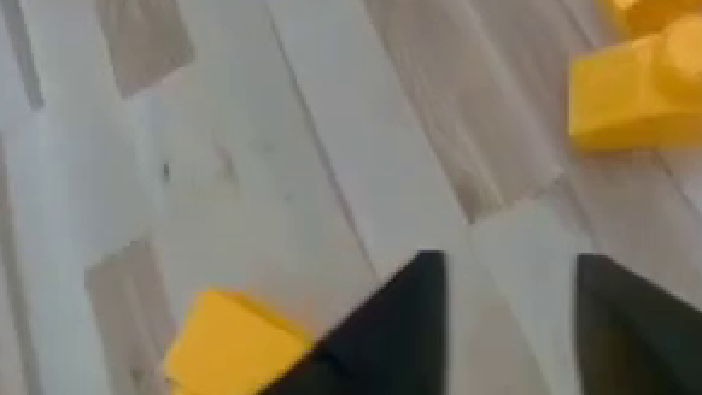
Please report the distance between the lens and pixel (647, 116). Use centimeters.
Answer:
Around 26.6 cm.
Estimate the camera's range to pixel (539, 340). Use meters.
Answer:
Around 0.295 m.
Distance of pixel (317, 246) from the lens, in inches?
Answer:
Around 13.6 in.
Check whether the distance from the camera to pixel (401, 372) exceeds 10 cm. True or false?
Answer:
False.
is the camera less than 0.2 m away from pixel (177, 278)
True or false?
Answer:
False.
